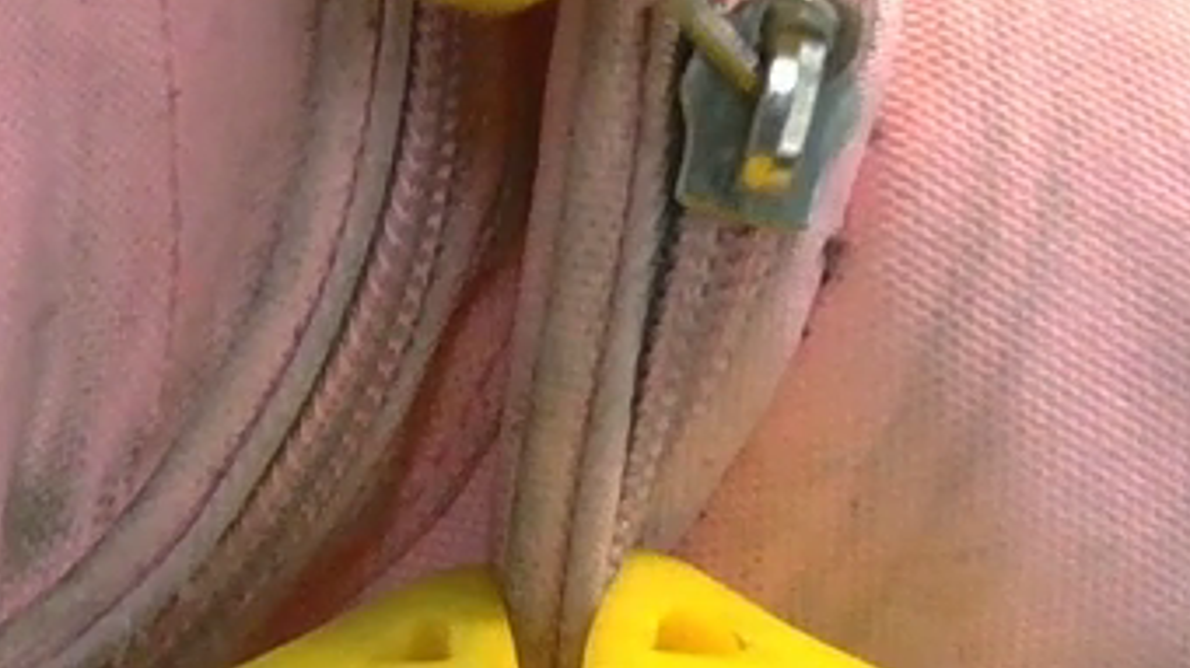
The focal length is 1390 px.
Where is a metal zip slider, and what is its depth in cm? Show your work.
Pixel: (771, 71)
Edge pixels: (685, 71), (853, 59)
Span in pixels = √((853 − 685)² + (71 − 59)²) = 168 px
Real span ≈ 1.0 cm
Depth = focal length × real span ÷ span in pixels = 1390 × 1.0 ÷ 168 = 8.3 cm
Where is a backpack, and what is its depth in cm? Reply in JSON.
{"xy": [96, 285], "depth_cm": 9.8}
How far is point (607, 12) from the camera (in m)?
0.080
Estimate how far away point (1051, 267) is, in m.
0.089
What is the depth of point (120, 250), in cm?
9.9
